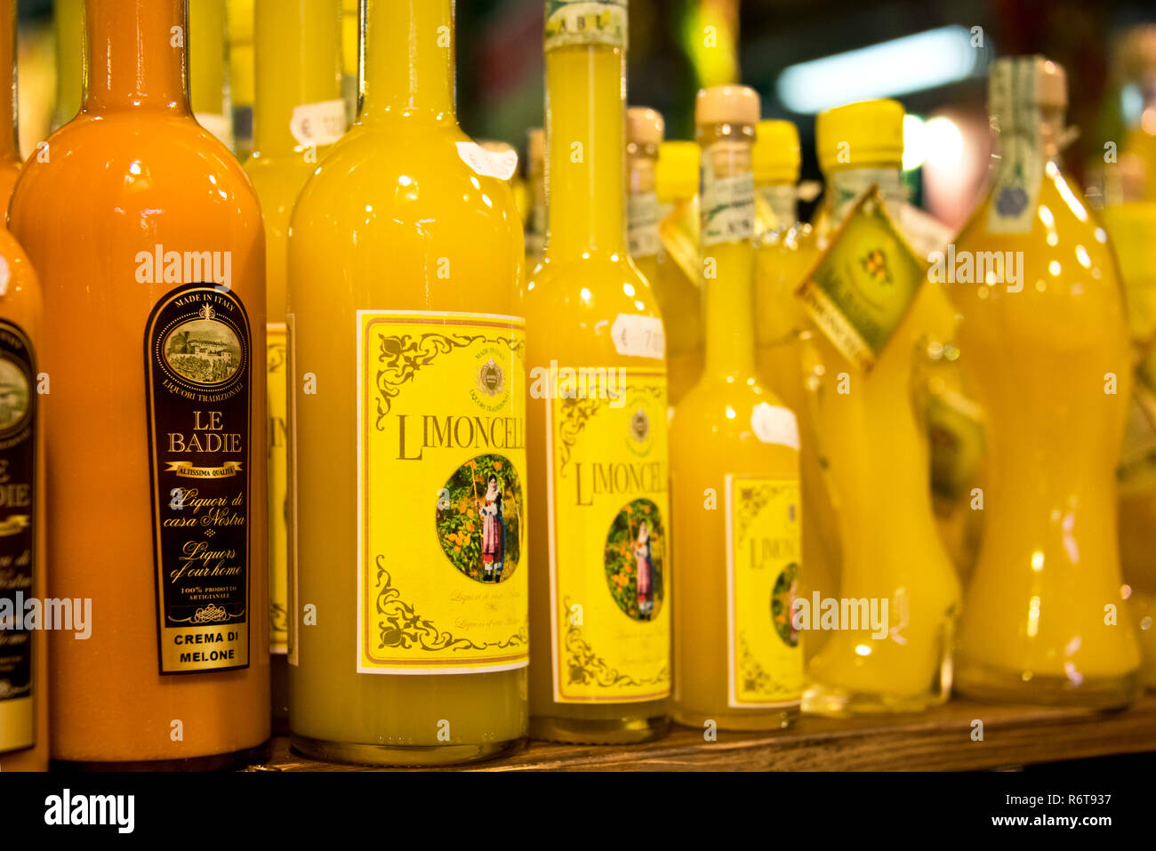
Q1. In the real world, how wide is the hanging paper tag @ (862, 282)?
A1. 42 mm

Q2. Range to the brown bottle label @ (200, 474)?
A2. 578 mm

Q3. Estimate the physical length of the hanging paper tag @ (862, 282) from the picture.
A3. 64 mm

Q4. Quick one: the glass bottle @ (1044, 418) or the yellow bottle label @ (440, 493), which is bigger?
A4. The glass bottle

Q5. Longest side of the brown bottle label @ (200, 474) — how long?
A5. 110 mm

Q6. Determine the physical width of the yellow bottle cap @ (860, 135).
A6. 34 mm

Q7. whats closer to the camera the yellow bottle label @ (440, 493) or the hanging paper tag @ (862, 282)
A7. The yellow bottle label

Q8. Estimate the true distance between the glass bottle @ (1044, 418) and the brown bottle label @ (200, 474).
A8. 354 mm

